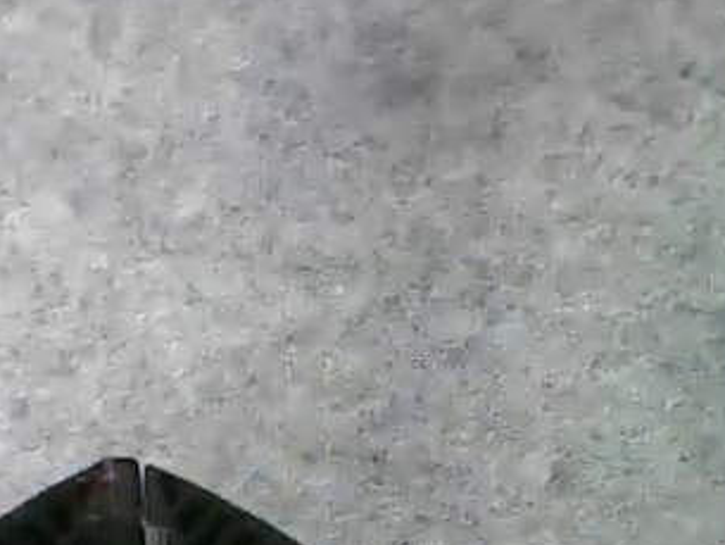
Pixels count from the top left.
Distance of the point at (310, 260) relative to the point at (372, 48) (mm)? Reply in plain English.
About 38mm, straight-line.
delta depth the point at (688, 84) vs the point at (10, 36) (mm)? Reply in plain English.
Approximately 24mm.
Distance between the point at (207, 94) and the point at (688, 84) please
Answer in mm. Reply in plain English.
Around 71mm.
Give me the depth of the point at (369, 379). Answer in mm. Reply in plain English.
About 195mm.
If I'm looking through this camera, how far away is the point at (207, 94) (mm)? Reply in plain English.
Its depth is about 157mm.
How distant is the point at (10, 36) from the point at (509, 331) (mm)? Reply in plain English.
I'd say 98mm.
